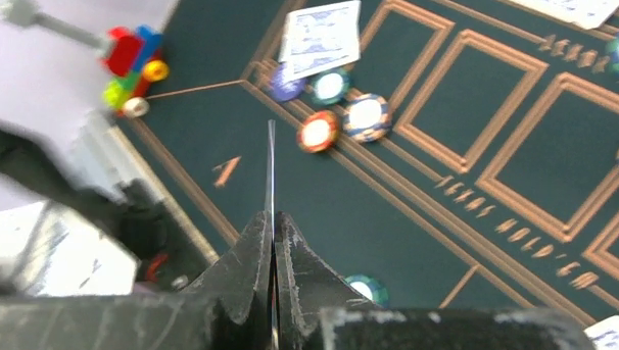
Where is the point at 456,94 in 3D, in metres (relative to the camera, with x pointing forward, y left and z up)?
(0.406, -0.131, 0.072)

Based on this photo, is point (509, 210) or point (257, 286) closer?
point (257, 286)

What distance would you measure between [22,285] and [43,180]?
0.074 metres

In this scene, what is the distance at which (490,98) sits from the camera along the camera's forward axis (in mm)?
389

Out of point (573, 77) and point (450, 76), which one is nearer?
point (573, 77)

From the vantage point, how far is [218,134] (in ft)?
1.861

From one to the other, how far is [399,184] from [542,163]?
118 mm

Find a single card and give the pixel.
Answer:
[271, 171]

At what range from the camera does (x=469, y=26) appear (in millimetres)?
409

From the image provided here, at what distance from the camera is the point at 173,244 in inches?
22.67

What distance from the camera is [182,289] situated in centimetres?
55.4

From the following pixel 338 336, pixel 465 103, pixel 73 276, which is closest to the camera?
pixel 338 336

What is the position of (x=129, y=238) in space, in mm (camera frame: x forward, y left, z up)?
(535, 223, -78)

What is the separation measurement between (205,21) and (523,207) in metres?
0.474

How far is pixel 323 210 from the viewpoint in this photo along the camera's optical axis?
18.22 inches

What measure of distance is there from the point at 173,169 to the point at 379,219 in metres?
0.316

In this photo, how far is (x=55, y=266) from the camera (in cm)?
24.4

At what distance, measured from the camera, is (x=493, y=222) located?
14.66 inches
